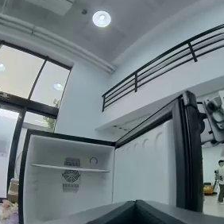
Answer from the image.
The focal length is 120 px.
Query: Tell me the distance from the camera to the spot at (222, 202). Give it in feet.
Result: 7.9
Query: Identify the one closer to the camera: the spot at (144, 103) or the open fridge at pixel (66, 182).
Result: open fridge at pixel (66, 182)
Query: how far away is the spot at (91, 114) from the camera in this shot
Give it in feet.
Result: 13.8
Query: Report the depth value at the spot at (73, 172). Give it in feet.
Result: 2.2
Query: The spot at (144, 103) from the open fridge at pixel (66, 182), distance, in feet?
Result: 7.5
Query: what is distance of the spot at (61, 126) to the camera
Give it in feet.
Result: 11.7
